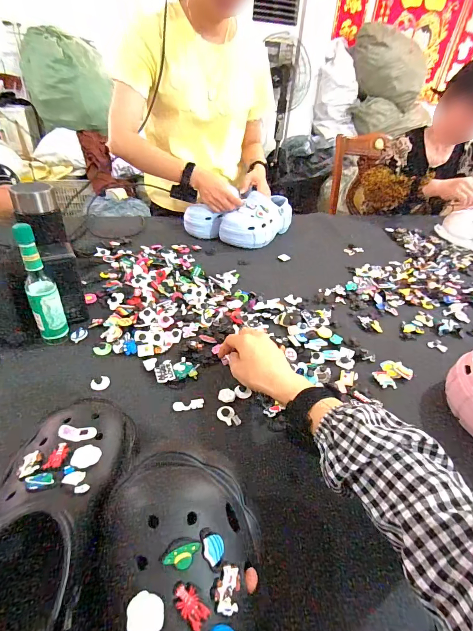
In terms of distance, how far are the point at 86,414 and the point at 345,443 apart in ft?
0.839

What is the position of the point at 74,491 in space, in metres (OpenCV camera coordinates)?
(-0.127, 0.138, 0.255)

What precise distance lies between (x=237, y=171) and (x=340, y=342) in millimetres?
709

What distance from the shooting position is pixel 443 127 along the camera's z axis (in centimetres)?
113.7

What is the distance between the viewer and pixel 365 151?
154.0 centimetres

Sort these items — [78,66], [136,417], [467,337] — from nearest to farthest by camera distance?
[136,417] → [467,337] → [78,66]

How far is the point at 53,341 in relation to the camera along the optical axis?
523mm

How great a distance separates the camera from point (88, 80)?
7.183 ft

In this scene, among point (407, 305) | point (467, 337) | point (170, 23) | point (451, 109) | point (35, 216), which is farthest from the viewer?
point (451, 109)

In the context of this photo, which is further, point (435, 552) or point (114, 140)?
point (114, 140)

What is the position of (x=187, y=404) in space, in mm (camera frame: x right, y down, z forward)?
(-66, 121, 444)

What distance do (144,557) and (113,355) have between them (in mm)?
329

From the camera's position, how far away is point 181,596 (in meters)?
0.212

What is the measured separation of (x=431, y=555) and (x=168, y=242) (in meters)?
0.862

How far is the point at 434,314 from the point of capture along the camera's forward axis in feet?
2.173

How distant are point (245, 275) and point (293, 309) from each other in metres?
0.147

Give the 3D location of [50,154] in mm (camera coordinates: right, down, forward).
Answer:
(-1279, -1109, 2246)

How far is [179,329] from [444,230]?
88.6cm

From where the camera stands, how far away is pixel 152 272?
670mm

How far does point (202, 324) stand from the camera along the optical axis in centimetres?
57.7

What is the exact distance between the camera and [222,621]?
0.216 m

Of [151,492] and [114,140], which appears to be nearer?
[151,492]
